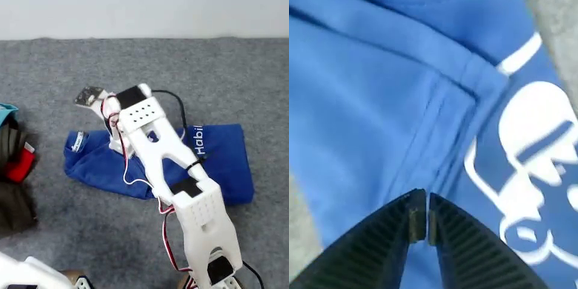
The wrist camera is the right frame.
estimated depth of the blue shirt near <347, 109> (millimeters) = 150
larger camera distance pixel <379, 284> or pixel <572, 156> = pixel <572, 156>
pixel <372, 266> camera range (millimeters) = 92
